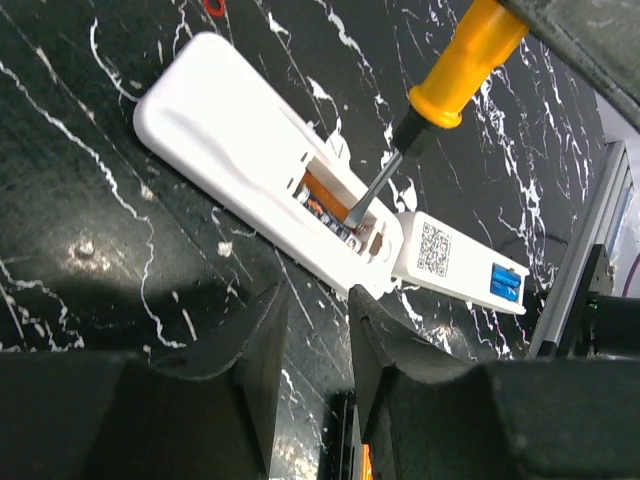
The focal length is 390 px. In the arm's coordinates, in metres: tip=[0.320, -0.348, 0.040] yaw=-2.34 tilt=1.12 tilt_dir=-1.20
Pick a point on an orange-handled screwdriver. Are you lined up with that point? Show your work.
Orange-handled screwdriver: pixel (490, 32)
Where the gripper would land, going straight down: (274, 291)
Error right in the picture ≈ 0.000 m
Error up in the picture ≈ 0.071 m
Picture right, in the arm's axes = (cos(yaw), sin(yaw)) = (cos(-2.34), sin(-2.34)) = (-0.696, -0.718)
Picture up, in the arm's axes = (-sin(yaw), cos(yaw)) = (0.718, -0.696)
Move = error right × picture right + error up × picture up = 0.000 × (-0.696, -0.718) + 0.071 × (0.718, -0.696) = (0.051, -0.049) m
Target = tip + move = (0.320, -0.348) + (0.051, -0.049) = (0.371, -0.397) m
Length of the move = √(0.051² + (-0.049)²) = 0.071 m
Lined up (within 0.02 m)? 0.071 ≥ 0.02, so no
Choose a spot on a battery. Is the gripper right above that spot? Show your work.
Battery: pixel (303, 194)
Where the gripper would land, going straight down: (274, 291)
Error right in the picture ≈ -0.001 m
Error up in the picture ≈ 0.040 m
Picture right, in the arm's axes = (cos(yaw), sin(yaw)) = (cos(-2.34), sin(-2.34)) = (-0.696, -0.718)
Picture up, in the arm's axes = (-sin(yaw), cos(yaw)) = (0.718, -0.696)
Move = error right × picture right + error up × picture up = -0.001 × (-0.696, -0.718) + 0.040 × (0.718, -0.696) = (0.029, -0.027) m
Target = tip + move = (0.320, -0.348) + (0.029, -0.027) = (0.349, -0.375) m
Length of the move = √(0.029² + (-0.027)²) = 0.040 m
Lined up (within 0.02 m)? 0.040 ≥ 0.02, so no
